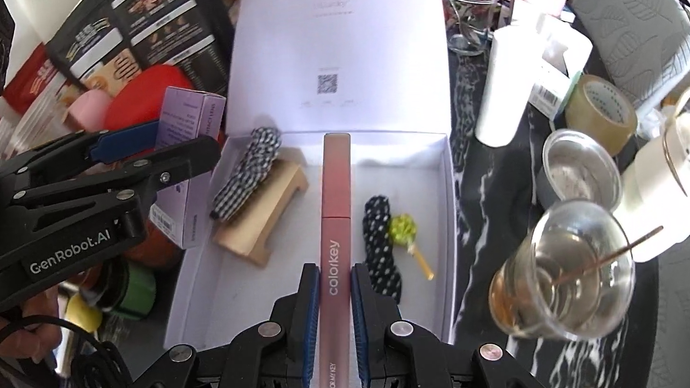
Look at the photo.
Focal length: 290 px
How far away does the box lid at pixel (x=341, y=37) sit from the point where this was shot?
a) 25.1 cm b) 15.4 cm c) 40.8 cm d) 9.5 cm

a

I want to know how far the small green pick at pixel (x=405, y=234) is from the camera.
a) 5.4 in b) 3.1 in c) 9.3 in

c

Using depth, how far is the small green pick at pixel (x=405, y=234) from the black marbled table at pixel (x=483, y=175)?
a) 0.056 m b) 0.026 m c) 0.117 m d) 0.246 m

c

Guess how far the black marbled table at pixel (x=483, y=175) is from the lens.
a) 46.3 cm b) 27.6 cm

b

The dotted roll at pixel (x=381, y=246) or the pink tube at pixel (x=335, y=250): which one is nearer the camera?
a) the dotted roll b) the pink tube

b

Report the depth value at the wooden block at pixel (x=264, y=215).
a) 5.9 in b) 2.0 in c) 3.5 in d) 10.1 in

d

